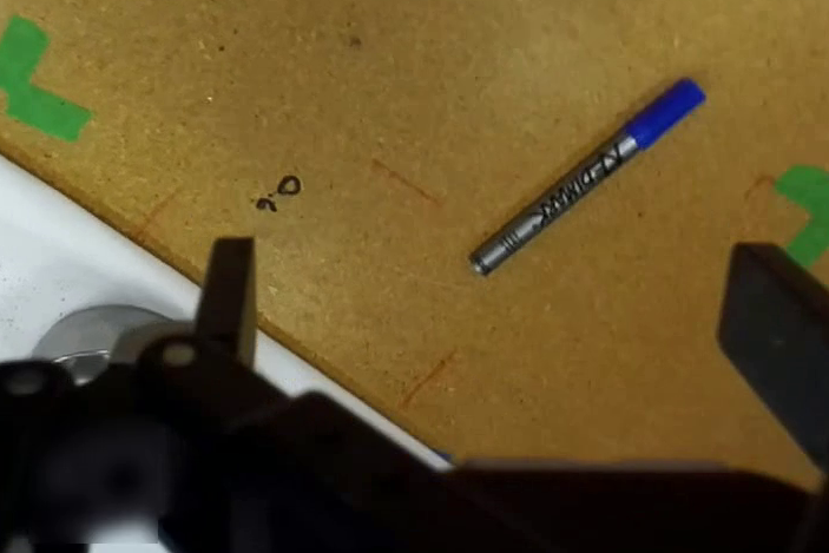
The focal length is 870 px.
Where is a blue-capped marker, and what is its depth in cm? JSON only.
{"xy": [682, 98], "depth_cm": 47.3}
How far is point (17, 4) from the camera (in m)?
0.440
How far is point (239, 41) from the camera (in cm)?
45.7
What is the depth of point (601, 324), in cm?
55.0
